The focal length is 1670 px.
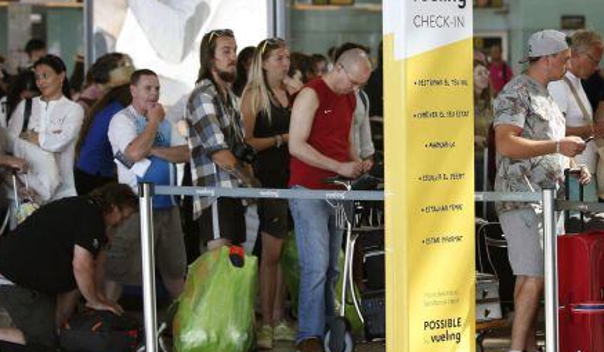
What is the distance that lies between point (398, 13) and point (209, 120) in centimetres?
199

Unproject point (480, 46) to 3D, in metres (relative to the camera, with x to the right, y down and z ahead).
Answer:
(2.37, -1.72, 22.06)

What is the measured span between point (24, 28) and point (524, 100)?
44.5 ft

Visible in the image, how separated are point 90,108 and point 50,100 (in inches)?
11.4

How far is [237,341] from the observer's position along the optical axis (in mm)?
8630

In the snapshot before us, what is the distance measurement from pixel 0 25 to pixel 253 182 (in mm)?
13529

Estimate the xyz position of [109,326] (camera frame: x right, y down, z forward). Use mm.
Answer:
(-1012, 794, 8895)

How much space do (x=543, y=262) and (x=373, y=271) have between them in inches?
47.8

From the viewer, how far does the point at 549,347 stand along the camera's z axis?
7.49 meters

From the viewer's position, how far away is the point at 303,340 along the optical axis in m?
8.78

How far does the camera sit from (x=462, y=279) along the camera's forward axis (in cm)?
747

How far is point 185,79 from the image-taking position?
40.0 ft

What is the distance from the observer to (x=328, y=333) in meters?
8.69

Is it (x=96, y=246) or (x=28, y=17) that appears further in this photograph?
(x=28, y=17)

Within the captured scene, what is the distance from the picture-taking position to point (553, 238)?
740 centimetres

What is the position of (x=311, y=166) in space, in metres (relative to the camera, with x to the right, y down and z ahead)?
(0.05, -0.05, 8.51)

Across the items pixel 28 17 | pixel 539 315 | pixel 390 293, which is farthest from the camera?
pixel 28 17

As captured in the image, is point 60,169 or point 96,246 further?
point 60,169

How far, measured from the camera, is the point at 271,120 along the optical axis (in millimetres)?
9302

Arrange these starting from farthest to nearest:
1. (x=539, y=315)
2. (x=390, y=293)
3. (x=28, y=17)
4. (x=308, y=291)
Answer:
(x=28, y=17)
(x=539, y=315)
(x=308, y=291)
(x=390, y=293)

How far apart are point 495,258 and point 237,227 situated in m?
1.65

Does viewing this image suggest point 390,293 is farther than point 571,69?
No

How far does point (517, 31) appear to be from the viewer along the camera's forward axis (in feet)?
73.9
